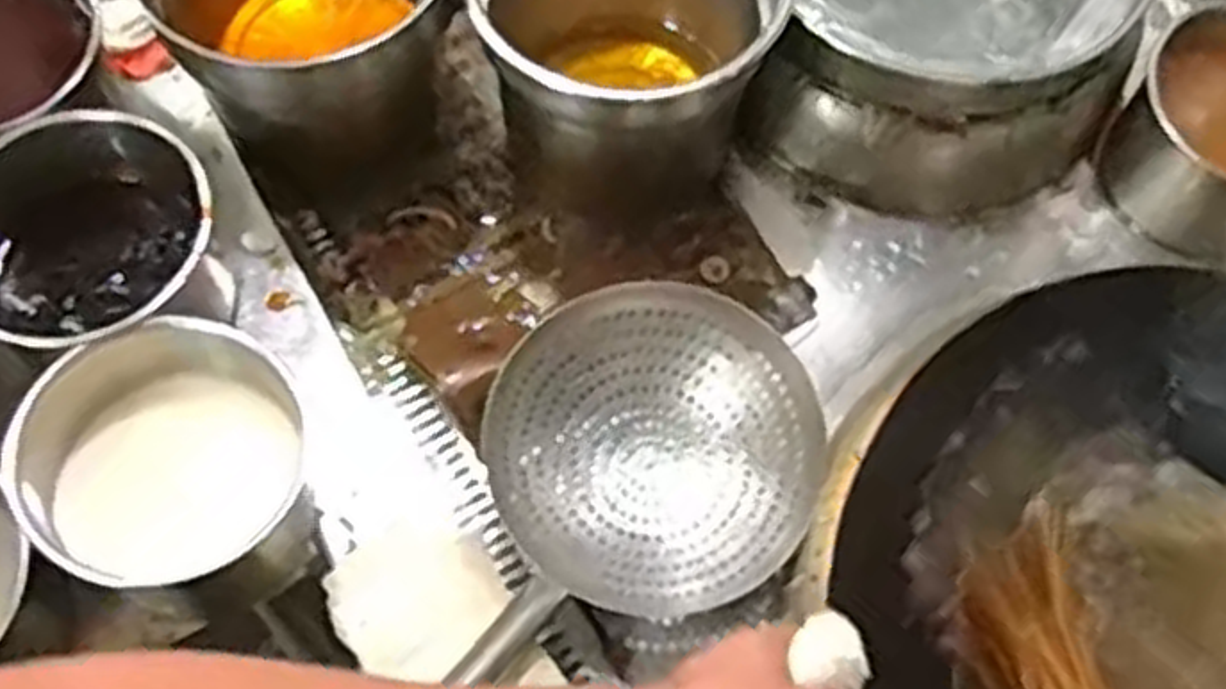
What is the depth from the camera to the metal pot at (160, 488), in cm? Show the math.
Edges: (0, 470), (307, 470)
Actual size across the view ≈ 19.6 cm
Size in the image = 307 − 0 = 307 px
Focal length ≈ 1240 px
Distance from the camera = focal length × actual size ÷ size in the image = 1240 × 19.6 ÷ 307 = 79.2 cm
